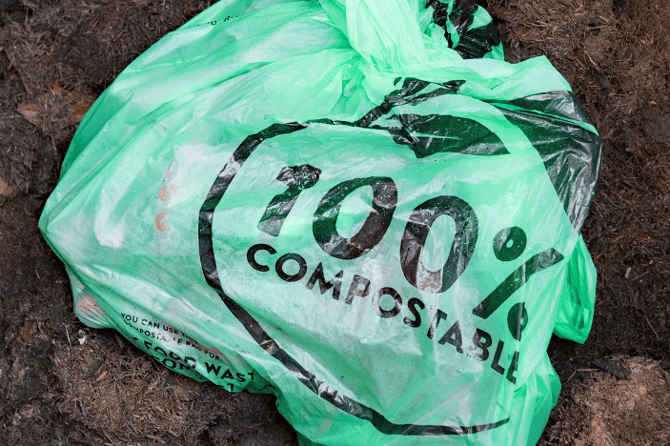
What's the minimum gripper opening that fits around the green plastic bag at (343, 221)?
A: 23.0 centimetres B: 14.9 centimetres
A
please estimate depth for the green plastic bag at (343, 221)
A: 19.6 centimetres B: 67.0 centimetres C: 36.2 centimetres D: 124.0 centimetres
C
